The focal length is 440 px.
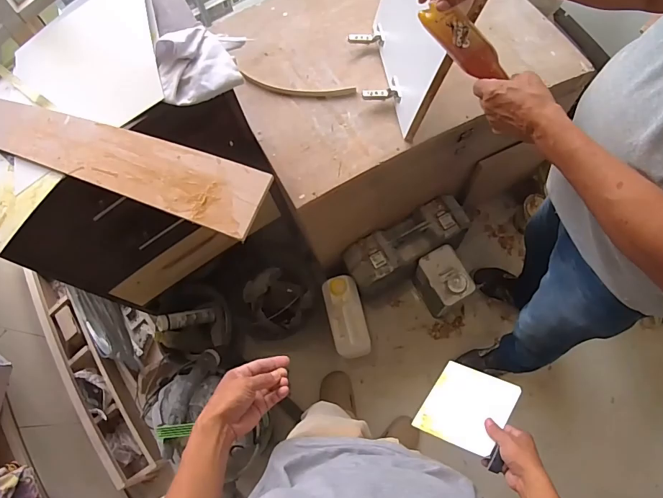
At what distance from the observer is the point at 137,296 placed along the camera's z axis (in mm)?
1149

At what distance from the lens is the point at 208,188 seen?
2.021 feet

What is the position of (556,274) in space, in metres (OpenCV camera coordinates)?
(0.403, 0.037, 0.724)

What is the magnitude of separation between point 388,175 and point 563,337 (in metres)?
0.493

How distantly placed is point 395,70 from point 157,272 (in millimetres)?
767

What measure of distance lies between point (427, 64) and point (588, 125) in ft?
1.395

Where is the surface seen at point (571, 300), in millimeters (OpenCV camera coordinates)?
(415, 80, 683)

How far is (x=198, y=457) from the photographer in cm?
44.7

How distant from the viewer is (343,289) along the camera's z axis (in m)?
1.174

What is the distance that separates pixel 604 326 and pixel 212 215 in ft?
2.183

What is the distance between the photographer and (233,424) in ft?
1.688

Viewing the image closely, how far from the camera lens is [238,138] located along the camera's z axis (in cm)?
85.6

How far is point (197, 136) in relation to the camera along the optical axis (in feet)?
2.422

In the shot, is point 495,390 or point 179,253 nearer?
point 495,390

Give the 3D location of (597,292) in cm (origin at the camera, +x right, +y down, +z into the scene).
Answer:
(43.1, 6.0, 62.5)

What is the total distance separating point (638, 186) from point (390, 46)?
0.661 meters

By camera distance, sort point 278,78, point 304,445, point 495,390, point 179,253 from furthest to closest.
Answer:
point 179,253 > point 278,78 > point 495,390 > point 304,445

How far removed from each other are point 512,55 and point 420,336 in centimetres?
87.9

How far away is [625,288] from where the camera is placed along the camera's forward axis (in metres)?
0.557

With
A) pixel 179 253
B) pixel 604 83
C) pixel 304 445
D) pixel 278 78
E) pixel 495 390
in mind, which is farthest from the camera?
pixel 179 253

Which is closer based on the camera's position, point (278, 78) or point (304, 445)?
point (304, 445)

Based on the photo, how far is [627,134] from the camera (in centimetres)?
39.5

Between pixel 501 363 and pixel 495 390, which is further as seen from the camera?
pixel 501 363
